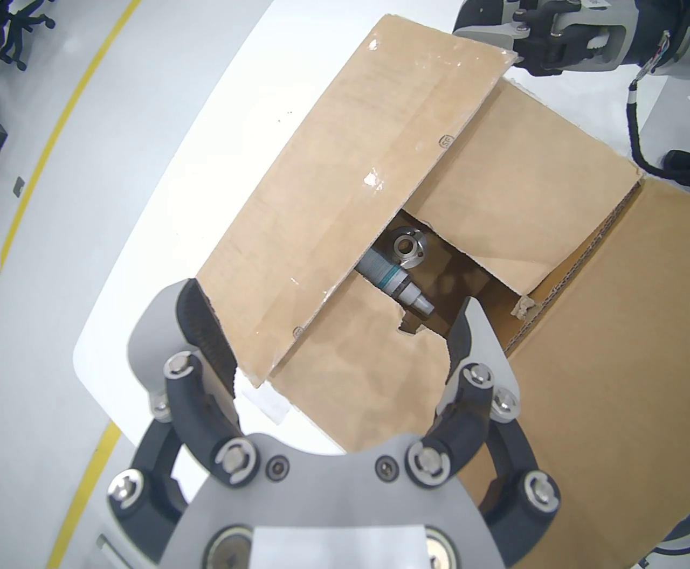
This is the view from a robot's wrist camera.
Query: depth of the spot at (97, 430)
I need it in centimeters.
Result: 124
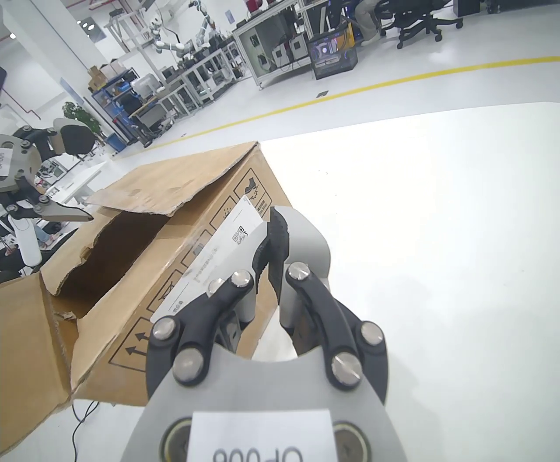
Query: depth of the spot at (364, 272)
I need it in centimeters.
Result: 25
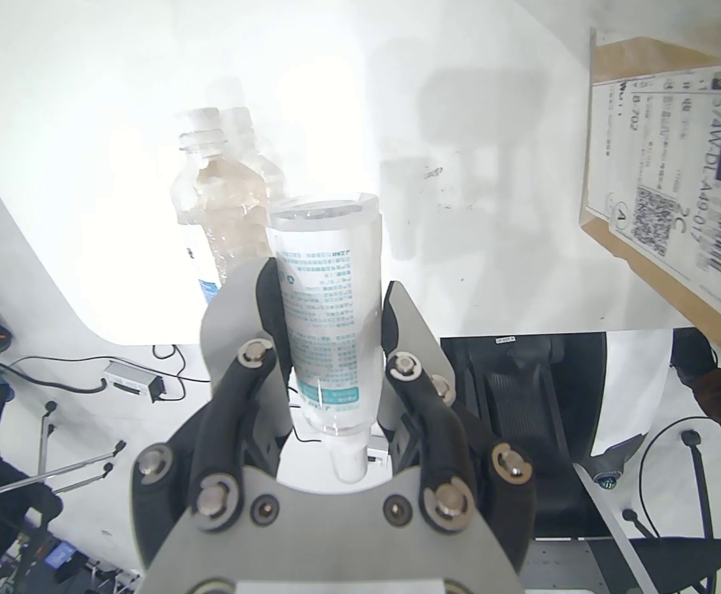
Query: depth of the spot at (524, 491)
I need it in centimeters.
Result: 7
